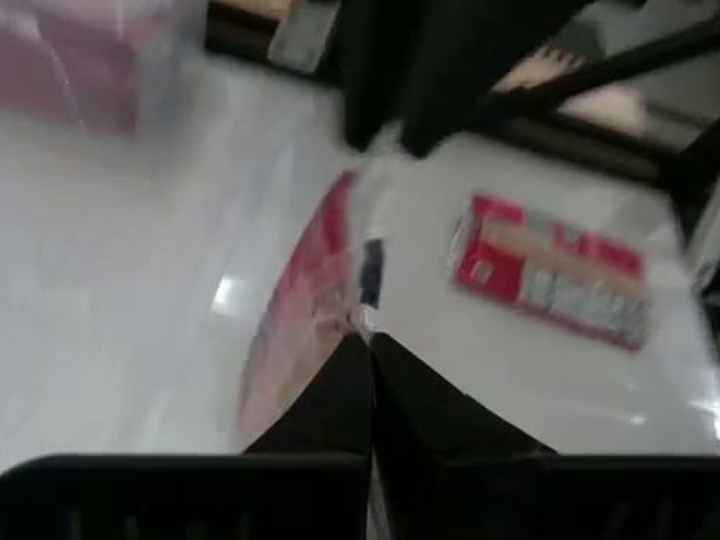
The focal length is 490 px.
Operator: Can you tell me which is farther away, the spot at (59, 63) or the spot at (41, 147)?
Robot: spot at (41, 147)
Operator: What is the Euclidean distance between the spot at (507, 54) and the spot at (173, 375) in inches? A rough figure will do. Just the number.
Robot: 10
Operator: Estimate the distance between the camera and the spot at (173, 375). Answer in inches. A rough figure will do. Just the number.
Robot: 12
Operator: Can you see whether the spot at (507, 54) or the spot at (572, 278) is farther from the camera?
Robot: spot at (572, 278)
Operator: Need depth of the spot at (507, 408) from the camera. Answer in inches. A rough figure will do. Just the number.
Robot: 14
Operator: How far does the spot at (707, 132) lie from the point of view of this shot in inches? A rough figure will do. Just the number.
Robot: 19
